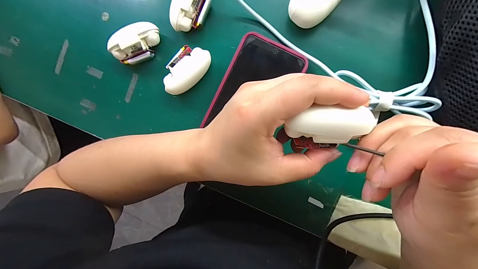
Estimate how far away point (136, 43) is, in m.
0.229
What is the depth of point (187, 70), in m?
0.228
